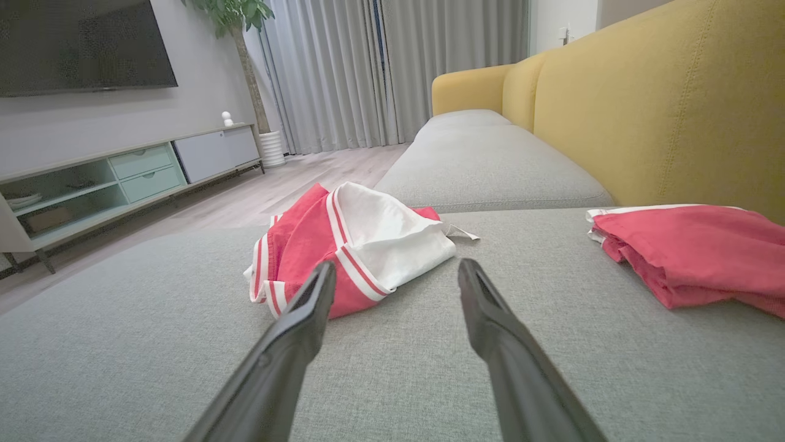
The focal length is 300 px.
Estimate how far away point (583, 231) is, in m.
0.369
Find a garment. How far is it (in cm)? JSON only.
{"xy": [350, 226], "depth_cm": 30.9}
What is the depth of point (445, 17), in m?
3.125
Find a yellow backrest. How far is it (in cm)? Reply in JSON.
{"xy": [660, 93], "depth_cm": 49.7}
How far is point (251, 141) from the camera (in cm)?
292.2
